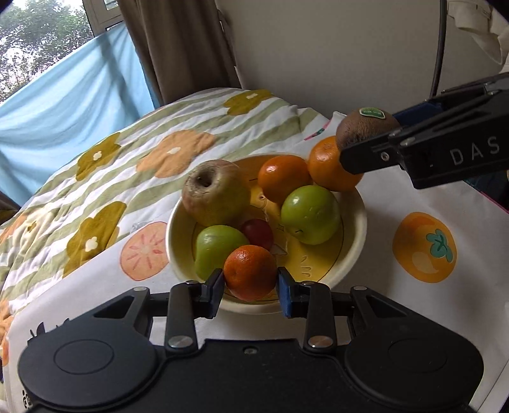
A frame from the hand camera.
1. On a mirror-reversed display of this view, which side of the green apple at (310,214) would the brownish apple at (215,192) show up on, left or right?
right
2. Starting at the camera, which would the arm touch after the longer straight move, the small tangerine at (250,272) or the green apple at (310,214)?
the green apple
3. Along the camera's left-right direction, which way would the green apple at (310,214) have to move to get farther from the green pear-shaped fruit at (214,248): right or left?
right
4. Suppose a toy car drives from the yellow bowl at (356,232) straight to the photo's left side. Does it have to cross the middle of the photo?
yes
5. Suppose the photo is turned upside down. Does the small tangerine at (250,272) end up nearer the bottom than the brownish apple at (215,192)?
no
